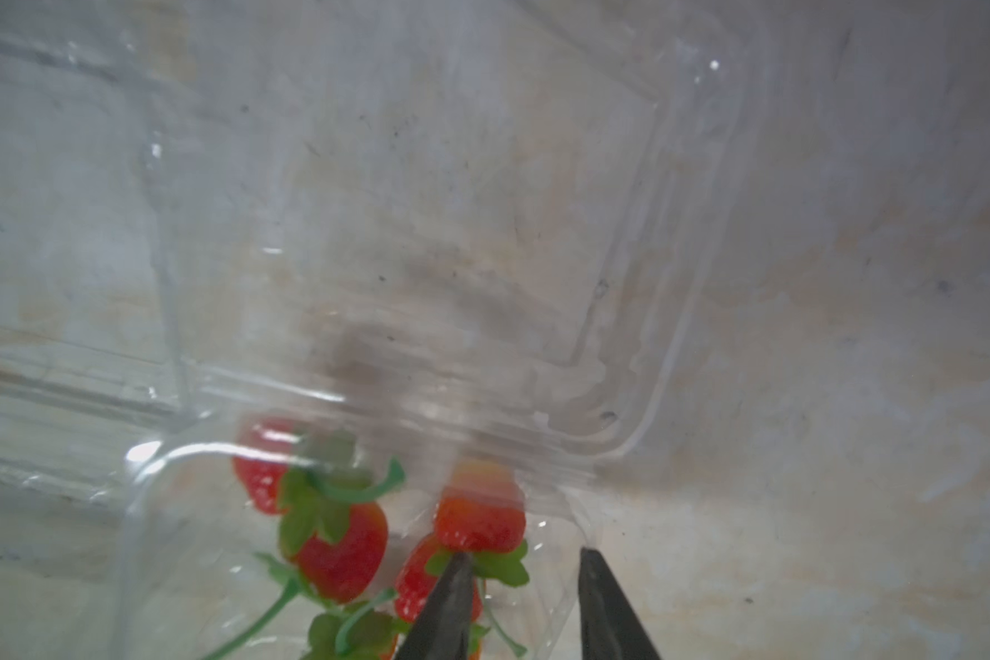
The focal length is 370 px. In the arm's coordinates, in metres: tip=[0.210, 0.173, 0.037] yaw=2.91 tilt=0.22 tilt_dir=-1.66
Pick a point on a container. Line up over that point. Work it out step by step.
Container: at (369, 216)
Where the gripper would land: (531, 526)
Offset right in the image ≈ -0.043 m
Offset up in the image ≈ 0.077 m
Image right, in the arm's axes = (cos(yaw), sin(yaw)) = (cos(2.91), sin(2.91)) = (-0.973, 0.230)
Image up, in the arm's axes = (-sin(yaw), cos(yaw)) = (-0.230, -0.973)
Move = offset right × image right + offset up × image up = -0.043 × (-0.973, 0.230) + 0.077 × (-0.230, -0.973) = (0.024, -0.085) m
Target = tip + move = (0.210, 0.173) + (0.024, -0.085) = (0.234, 0.088) m
Distance to move = √(0.024² + (-0.085)²) = 0.088 m
Already lined up (within 0.02 m)? 0.088 ≥ 0.02, so no
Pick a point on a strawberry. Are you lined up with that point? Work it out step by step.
Strawberry: at (480, 519)
Where the gripper would land: (531, 526)
Offset right in the image ≈ -0.013 m
Offset up in the image ≈ 0.004 m
Image right, in the arm's axes = (cos(yaw), sin(yaw)) = (cos(2.91), sin(2.91)) = (-0.973, 0.230)
Image up, in the arm's axes = (-sin(yaw), cos(yaw)) = (-0.230, -0.973)
Move = offset right × image right + offset up × image up = -0.013 × (-0.973, 0.230) + 0.004 × (-0.230, -0.973) = (0.012, -0.007) m
Target = tip + move = (0.210, 0.173) + (0.012, -0.007) = (0.222, 0.166) m
Distance to move = √(0.012² + (-0.007)²) = 0.014 m
Lined up (within 0.02 m)? 0.014 < 0.02, so yes
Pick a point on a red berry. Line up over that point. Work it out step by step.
Red berry: at (339, 568)
Where the gripper would land: (531, 526)
Offset right in the image ≈ -0.049 m
Offset up in the image ≈ -0.005 m
Image right, in the arm's axes = (cos(yaw), sin(yaw)) = (cos(2.91), sin(2.91)) = (-0.973, 0.230)
Image up, in the arm's axes = (-sin(yaw), cos(yaw)) = (-0.230, -0.973)
Move = offset right × image right + offset up × image up = -0.049 × (-0.973, 0.230) + (-0.005) × (-0.230, -0.973) = (0.049, -0.006) m
Target = tip + move = (0.210, 0.173) + (0.049, -0.006) = (0.259, 0.167) m
Distance to move = √(0.049² + (-0.006)²) = 0.049 m
Already lined up (within 0.02 m)? 0.049 ≥ 0.02, so no
